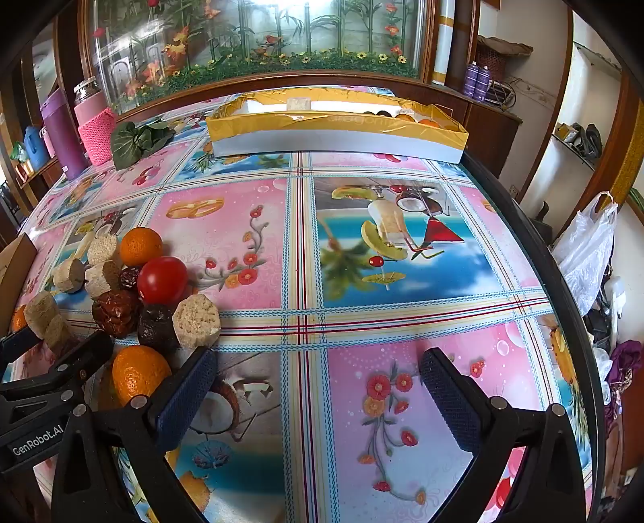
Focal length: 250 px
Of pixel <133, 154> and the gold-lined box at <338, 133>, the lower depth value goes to the gold-lined box at <338, 133>.
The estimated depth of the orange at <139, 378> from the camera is 7.6 cm.
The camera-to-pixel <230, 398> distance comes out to 10.1 cm.
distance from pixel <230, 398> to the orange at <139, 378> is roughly 4.4 cm
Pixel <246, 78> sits 84.3 cm from the camera.
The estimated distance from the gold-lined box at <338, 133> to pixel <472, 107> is 119.2 cm.
